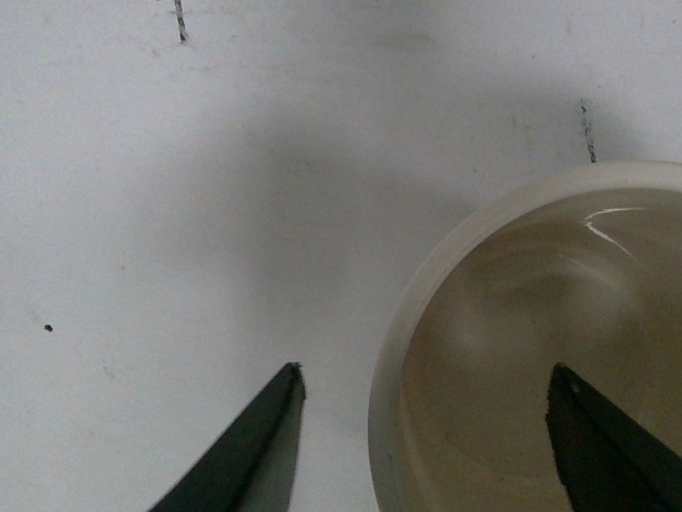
Q: Which is farther from the spot the photo was taken from, the spot at pixel (x=304, y=112) or the mug wall at (x=393, y=368)?
A: the spot at pixel (x=304, y=112)
Q: For the spot at pixel (x=492, y=353) and the spot at pixel (x=623, y=472), whose distance to the camera is larger?
A: the spot at pixel (x=492, y=353)
Q: the depth at the spot at pixel (x=159, y=93), in centimeters?
A: 18.8 centimetres
